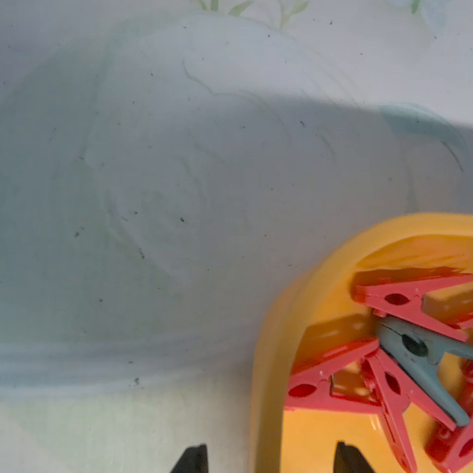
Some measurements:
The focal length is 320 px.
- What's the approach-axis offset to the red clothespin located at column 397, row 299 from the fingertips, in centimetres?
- 6cm
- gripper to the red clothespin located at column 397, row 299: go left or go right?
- right
